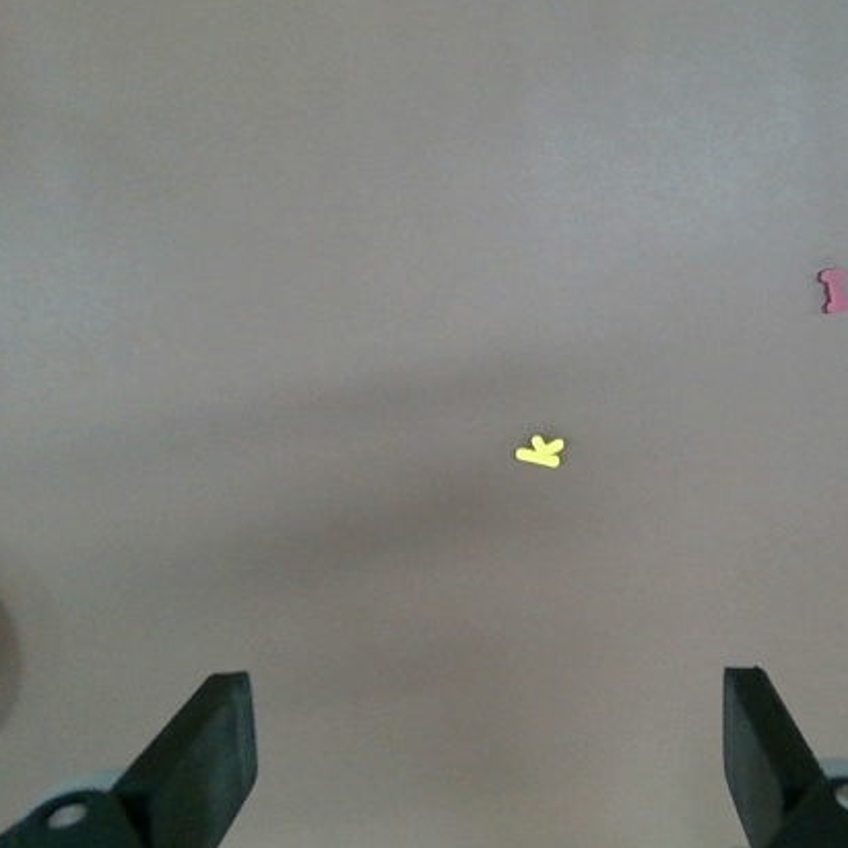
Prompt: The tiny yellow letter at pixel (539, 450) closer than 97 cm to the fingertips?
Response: yes

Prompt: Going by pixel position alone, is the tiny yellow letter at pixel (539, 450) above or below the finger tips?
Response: above

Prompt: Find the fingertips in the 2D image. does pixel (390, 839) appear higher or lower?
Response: lower

